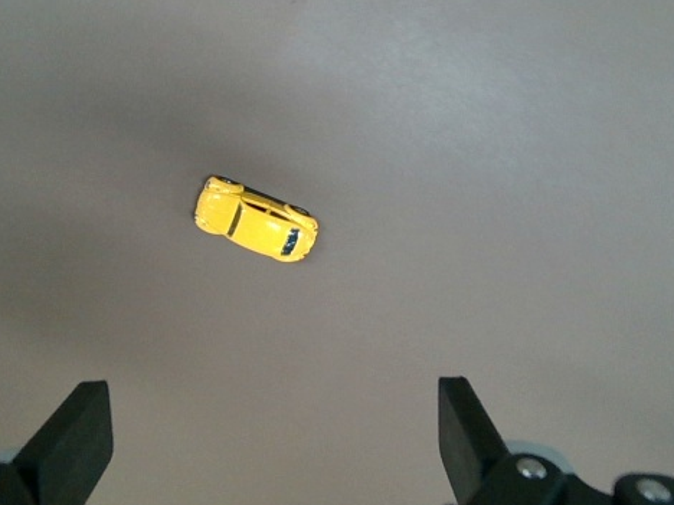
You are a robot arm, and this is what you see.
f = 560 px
Estimate depth: the yellow beetle car.
1. 46 cm
2. 21 cm
Answer: 1
Is the gripper to the left of the yellow beetle car in the image?
1. Yes
2. No
Answer: 2
